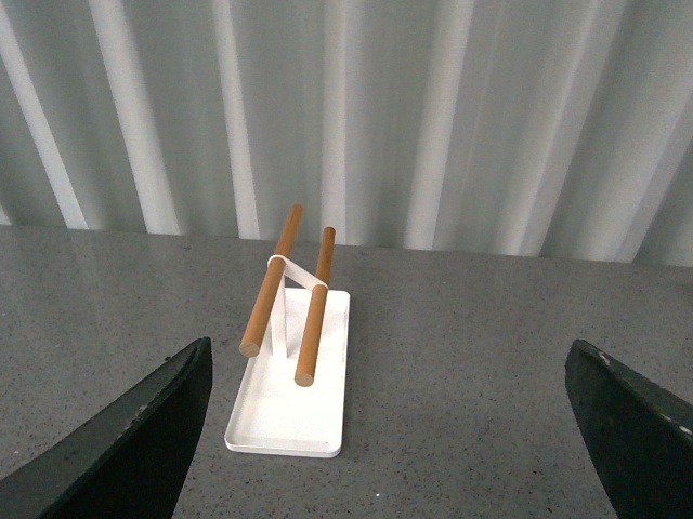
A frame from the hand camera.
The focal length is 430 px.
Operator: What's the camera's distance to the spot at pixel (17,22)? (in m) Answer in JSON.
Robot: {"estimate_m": 0.548}
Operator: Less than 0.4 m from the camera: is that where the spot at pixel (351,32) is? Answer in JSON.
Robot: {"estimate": false}
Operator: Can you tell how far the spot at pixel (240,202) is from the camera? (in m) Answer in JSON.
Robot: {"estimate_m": 0.690}
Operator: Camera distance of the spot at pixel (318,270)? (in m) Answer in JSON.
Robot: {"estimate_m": 0.439}
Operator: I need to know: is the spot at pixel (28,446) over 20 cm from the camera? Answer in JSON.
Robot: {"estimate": true}
